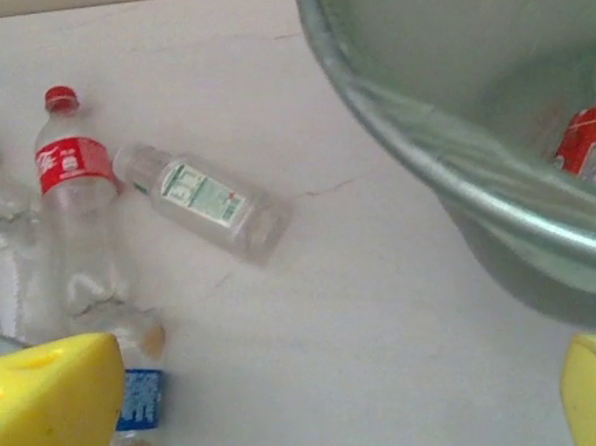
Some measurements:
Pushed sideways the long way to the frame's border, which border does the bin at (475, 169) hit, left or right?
left
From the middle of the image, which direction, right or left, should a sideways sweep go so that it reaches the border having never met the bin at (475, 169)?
left
